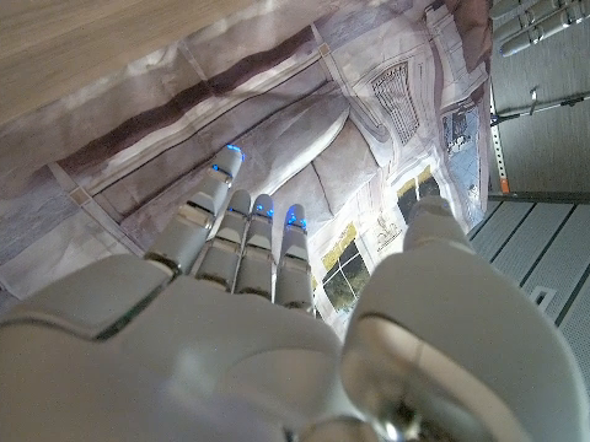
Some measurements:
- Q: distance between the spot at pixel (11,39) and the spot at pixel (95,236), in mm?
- 286mm.
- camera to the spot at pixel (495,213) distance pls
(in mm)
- 1896mm.
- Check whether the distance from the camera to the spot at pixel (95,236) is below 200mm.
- Nope.
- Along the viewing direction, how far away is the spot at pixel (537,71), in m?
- 1.573m.
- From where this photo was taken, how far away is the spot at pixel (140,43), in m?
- 0.421m.
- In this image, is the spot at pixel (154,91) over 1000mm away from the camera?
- Nope.
